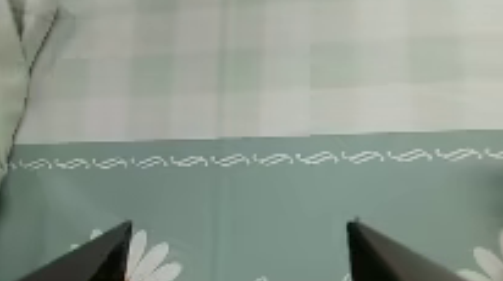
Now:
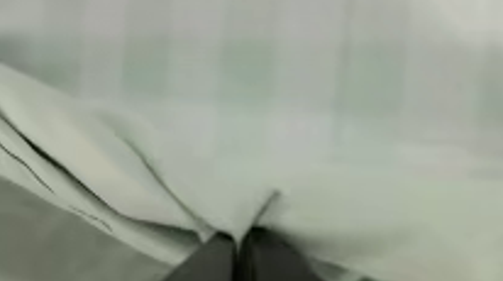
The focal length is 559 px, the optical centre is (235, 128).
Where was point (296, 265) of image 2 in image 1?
on the gripper
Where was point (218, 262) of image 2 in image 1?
on the gripper
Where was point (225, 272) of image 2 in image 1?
on the gripper
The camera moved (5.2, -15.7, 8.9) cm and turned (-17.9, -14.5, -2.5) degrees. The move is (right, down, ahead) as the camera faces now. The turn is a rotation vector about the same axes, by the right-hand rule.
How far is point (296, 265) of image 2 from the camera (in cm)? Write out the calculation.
In image 1: it moves with the camera, so can't triangulate
Depth by eye ~ 15.4 cm
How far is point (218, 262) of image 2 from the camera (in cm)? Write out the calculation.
In image 1: it moves with the camera, so can't triangulate
Depth by eye ~ 15.6 cm
